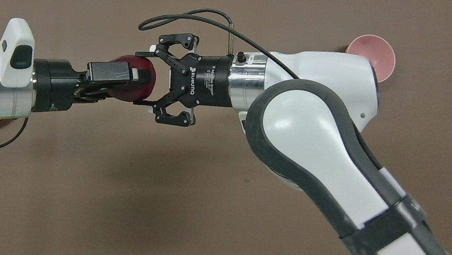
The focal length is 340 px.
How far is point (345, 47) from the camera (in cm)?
87.0
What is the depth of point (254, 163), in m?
0.859
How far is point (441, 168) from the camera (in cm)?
85.8
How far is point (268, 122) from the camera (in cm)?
33.5
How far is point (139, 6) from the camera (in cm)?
90.9
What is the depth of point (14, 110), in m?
0.446
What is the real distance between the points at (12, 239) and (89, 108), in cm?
35.3
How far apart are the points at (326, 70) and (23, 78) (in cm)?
37.8
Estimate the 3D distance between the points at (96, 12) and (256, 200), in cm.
62.9
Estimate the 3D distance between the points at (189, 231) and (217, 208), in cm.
8.6
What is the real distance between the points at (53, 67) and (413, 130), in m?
0.864
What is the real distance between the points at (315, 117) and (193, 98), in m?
0.230
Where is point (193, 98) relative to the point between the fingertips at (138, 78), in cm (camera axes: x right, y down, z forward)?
9.1, 3.1, -5.4
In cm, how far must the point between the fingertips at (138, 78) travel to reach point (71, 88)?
12.6
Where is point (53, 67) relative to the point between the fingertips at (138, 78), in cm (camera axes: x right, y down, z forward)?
-10.3, -1.4, -10.2
